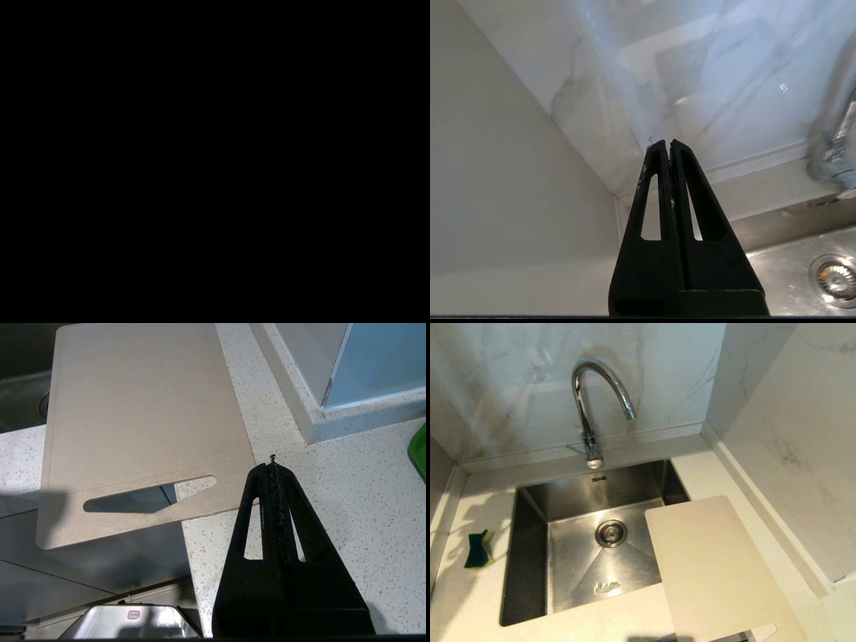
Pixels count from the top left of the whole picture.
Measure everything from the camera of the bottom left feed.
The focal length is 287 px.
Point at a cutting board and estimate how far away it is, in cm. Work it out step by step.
Position in the image: (144, 424)
Opposite edges: (45, 436), (247, 436)
Size in the image = 247 − 45 = 202 px
Actual size ≈ 24.5 cm
Distance from the camera = focal length × actual size / size in the image = 287 × 24.5 / 202 = 34.8 cm
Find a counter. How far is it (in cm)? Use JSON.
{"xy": [357, 509], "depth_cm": 30.3}
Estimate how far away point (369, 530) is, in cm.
29.0
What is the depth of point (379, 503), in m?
0.305
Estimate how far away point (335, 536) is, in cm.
28.8
